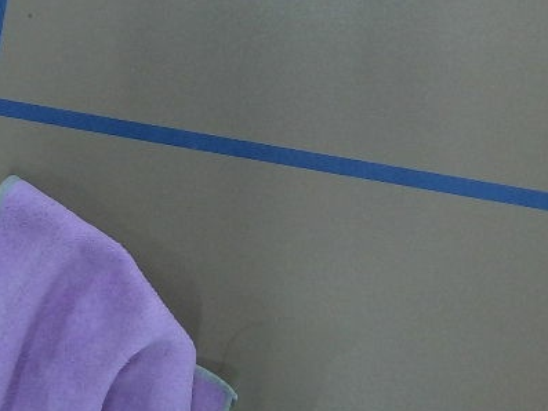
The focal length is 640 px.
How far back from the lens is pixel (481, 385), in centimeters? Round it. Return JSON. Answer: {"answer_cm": 38}
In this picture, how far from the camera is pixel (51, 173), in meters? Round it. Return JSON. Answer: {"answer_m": 0.38}
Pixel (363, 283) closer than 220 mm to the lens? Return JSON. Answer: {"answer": false}
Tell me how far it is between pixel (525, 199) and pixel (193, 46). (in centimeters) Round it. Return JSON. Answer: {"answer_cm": 21}
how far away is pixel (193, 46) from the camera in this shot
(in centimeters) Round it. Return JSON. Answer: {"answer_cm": 37}
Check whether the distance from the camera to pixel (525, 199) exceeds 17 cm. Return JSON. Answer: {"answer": true}
